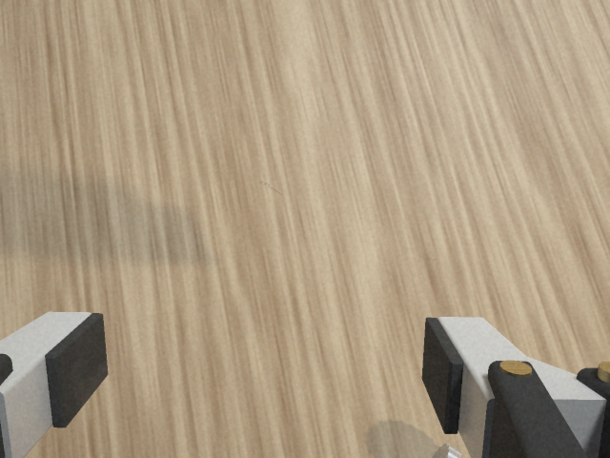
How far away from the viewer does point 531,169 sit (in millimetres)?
173

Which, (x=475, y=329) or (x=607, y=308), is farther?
(x=607, y=308)

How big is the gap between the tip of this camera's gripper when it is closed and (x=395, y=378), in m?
0.064

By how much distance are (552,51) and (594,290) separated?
0.087m

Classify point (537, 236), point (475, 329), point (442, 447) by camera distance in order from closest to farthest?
point (475, 329) < point (442, 447) < point (537, 236)

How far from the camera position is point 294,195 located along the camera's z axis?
171 millimetres

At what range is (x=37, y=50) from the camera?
18.5 centimetres

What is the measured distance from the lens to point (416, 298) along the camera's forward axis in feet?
0.530

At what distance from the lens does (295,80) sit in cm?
18.2

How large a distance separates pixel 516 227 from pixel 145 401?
0.428 feet

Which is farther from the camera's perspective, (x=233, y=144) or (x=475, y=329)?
(x=233, y=144)

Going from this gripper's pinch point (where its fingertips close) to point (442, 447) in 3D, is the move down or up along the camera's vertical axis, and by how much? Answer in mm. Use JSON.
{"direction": "down", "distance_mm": 38}

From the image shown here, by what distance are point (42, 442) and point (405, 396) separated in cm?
11.0

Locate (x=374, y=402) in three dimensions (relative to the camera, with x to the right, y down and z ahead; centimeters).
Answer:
(2.1, 5.3, 15.4)

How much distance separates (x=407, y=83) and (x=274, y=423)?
0.123 m

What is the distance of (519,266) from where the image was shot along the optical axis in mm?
164

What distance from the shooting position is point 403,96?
0.590 ft

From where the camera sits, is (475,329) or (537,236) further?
(537,236)

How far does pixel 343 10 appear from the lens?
18.9 centimetres

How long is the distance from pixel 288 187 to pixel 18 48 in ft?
0.372

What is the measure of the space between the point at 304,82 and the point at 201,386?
10.9 centimetres

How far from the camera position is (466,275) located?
16.3 centimetres

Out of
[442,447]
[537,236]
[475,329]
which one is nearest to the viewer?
[475,329]

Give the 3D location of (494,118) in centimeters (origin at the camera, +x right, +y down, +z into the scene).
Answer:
(6.6, -3.9, 17.7)

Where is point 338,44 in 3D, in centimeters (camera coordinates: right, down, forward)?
(1.2, -6.8, 18.5)

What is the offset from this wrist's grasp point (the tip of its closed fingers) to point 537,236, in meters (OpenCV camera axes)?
(0.085, -0.022, 0.060)
